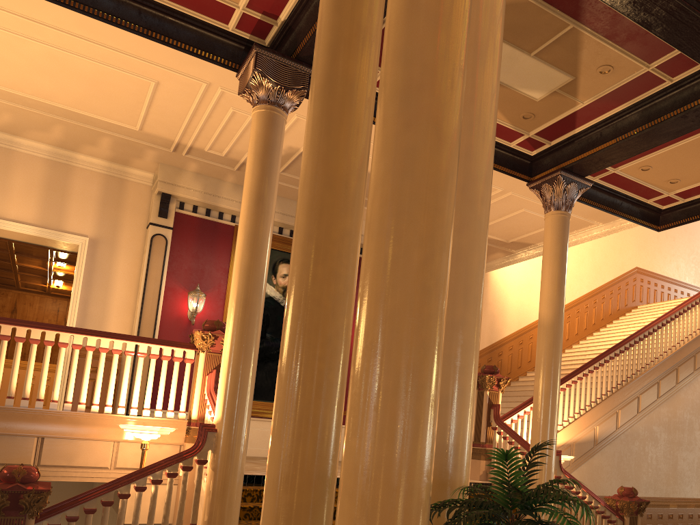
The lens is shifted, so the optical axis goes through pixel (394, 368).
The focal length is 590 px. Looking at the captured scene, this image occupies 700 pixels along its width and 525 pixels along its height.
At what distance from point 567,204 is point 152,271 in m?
6.77

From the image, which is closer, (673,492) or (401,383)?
(401,383)

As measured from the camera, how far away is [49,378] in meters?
14.1

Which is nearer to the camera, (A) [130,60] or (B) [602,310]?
(A) [130,60]

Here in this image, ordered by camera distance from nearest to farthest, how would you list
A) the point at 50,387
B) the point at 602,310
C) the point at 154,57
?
the point at 154,57, the point at 50,387, the point at 602,310

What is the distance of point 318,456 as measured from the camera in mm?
2819

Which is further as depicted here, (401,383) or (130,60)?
(130,60)

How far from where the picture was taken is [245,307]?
5.93 metres

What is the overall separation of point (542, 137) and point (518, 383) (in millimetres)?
7218

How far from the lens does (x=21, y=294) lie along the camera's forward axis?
45.7 feet

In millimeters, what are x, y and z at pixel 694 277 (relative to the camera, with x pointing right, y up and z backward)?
(9237, 2845, -18538)

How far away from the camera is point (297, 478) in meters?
2.78

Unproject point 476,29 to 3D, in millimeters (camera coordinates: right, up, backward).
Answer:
(443, 1999, -3500)

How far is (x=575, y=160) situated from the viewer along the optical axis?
7.95 m

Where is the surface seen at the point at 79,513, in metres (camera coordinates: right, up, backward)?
(-7.53, -3.47, -14.20)

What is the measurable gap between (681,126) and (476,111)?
15.2 ft

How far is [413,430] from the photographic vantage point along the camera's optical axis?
212 centimetres

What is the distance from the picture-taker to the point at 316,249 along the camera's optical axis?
2911 millimetres

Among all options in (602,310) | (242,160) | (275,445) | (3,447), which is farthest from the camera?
(602,310)

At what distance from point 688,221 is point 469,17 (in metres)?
8.55

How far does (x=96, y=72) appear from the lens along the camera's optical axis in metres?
7.45

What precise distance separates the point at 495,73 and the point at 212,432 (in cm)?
404

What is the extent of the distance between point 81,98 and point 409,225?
314 inches
